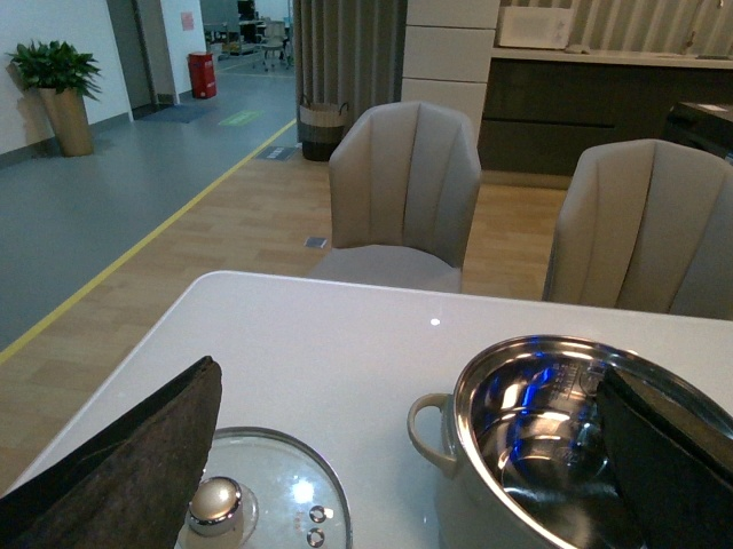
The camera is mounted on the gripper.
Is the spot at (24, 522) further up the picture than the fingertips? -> no
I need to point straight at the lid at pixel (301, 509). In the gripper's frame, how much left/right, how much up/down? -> left: 0.070 m, down: 0.341 m
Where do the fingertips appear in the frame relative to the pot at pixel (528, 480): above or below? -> above
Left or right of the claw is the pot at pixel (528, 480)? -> right
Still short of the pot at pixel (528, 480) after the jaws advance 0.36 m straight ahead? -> no
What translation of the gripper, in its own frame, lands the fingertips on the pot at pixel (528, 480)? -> right: 0.145 m, down: 0.308 m, forward: 0.199 m
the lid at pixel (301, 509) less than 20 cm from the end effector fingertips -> no
